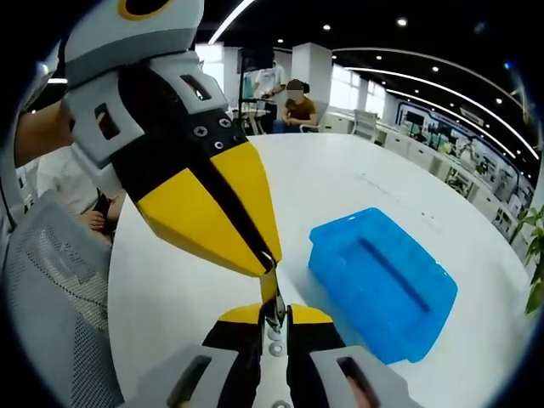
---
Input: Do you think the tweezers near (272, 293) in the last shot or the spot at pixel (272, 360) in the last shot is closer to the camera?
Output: the tweezers near (272, 293) in the last shot
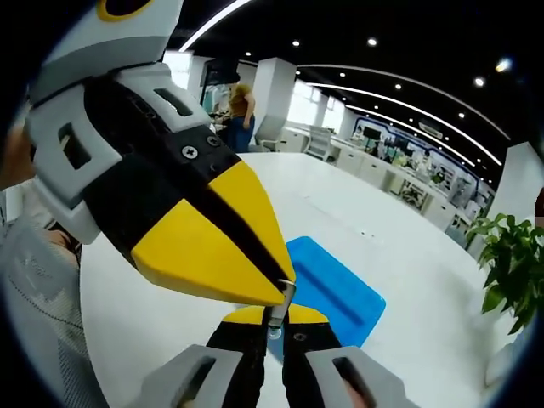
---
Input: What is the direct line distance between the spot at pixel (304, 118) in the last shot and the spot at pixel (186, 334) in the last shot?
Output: 206 inches
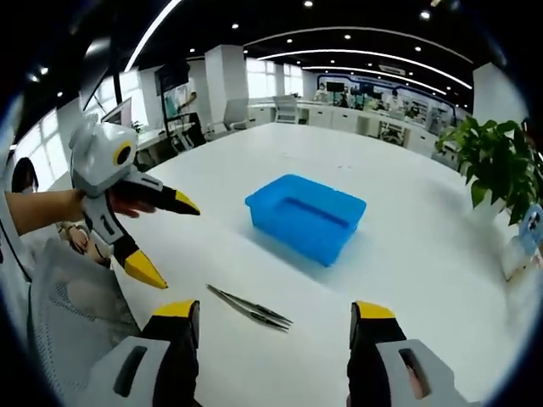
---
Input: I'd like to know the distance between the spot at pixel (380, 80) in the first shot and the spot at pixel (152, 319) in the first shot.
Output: 248 inches
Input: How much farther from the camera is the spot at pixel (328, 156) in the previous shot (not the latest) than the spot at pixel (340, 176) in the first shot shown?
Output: 76 inches
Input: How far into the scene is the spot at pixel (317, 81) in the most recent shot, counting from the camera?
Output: 177 inches
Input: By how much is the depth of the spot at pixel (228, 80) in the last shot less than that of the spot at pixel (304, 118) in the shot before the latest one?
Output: 52 inches
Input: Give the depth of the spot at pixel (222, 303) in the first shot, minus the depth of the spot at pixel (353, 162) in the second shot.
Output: -79 inches
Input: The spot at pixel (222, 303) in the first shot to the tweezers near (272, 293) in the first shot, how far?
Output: 4 inches
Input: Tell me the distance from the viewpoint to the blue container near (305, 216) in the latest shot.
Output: 13 inches
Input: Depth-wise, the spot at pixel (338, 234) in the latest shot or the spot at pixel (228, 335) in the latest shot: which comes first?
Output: the spot at pixel (228, 335) in the latest shot
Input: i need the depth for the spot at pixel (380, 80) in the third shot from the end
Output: 139 inches
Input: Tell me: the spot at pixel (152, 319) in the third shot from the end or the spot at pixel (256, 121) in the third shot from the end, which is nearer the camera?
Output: the spot at pixel (152, 319) in the third shot from the end
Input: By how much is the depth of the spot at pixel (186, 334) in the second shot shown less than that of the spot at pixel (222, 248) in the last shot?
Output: 5 inches
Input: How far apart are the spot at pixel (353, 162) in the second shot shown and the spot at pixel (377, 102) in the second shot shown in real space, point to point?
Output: 133 inches
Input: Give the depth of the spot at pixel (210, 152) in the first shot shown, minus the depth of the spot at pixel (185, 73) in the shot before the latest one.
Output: -99 inches
